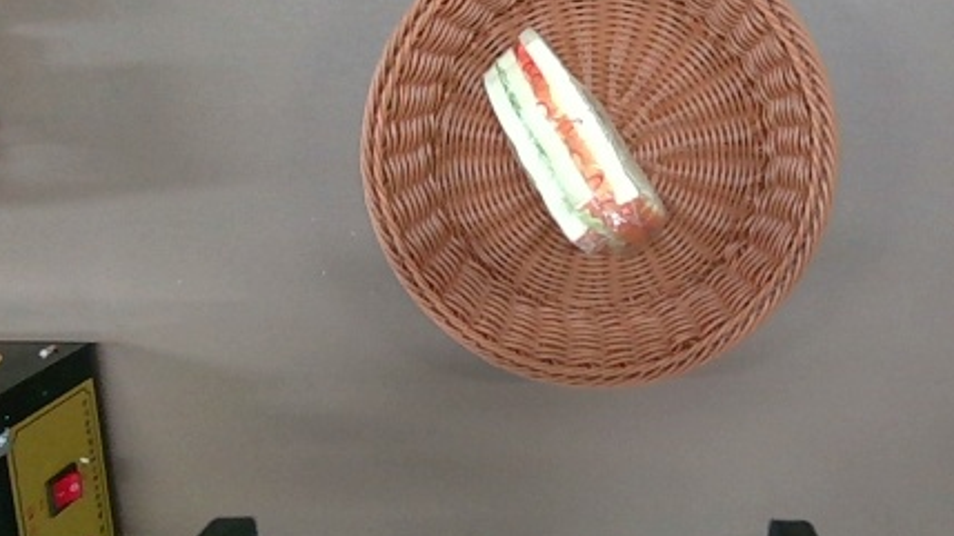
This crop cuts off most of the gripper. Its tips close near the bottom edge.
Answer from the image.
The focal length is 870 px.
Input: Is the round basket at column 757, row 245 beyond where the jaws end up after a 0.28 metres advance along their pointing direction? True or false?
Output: true
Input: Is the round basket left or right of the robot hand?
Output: right
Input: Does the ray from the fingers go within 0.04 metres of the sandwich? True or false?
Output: false
